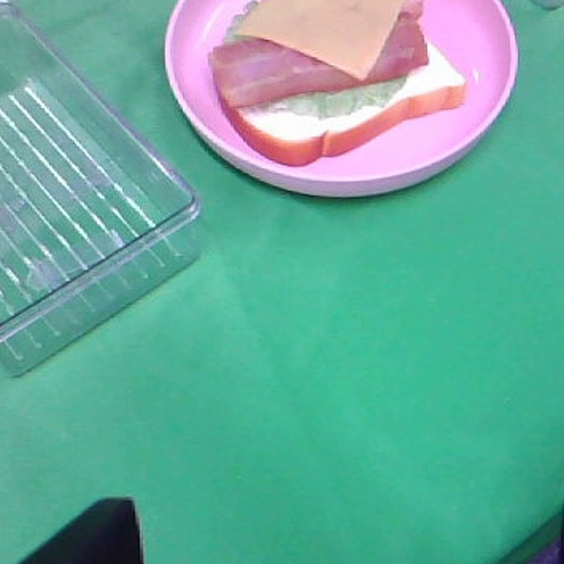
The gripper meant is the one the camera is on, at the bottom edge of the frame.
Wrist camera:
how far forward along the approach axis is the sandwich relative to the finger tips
~38.2 cm.
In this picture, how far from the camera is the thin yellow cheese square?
~47.2 cm.
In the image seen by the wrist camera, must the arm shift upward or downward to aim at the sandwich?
Up.
